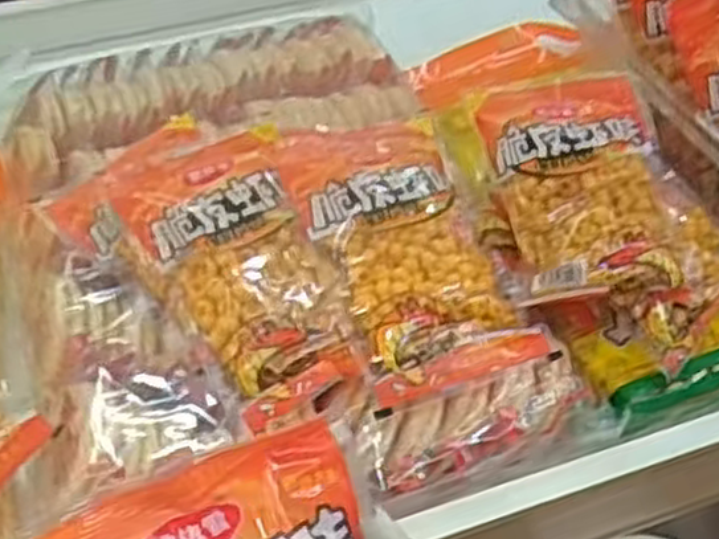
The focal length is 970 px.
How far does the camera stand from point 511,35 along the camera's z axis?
2.847 ft

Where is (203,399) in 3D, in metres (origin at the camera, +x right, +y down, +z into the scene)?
(-0.082, 0.072, 0.541)

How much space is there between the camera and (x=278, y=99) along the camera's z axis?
75.2cm

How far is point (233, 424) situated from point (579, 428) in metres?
0.190

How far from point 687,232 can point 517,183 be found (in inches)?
4.37

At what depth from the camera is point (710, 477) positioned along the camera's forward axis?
0.617 m

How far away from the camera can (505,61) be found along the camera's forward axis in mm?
852

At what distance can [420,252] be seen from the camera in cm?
55.6

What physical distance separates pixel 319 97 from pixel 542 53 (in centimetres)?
21.6

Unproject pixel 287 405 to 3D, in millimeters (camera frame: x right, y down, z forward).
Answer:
(-36, 74, 525)

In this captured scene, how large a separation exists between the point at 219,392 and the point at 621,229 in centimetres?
24.3

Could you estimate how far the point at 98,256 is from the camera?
24.50 inches

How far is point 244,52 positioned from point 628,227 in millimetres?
374

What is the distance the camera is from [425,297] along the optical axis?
543 millimetres

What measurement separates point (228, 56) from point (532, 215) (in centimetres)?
32.8

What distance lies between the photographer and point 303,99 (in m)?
0.742

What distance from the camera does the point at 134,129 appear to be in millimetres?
740

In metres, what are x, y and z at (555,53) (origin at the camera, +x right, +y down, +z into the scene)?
(0.172, -0.185, 0.847)
